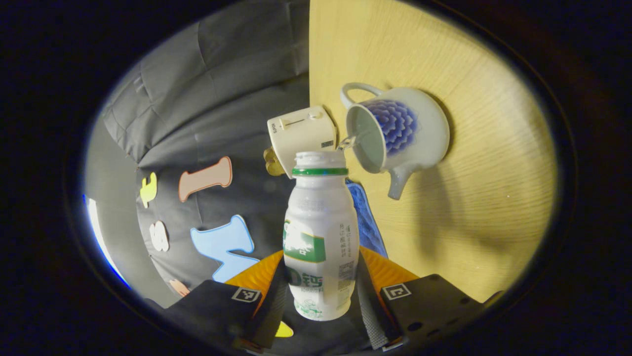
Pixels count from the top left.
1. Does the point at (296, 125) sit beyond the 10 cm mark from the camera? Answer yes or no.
yes
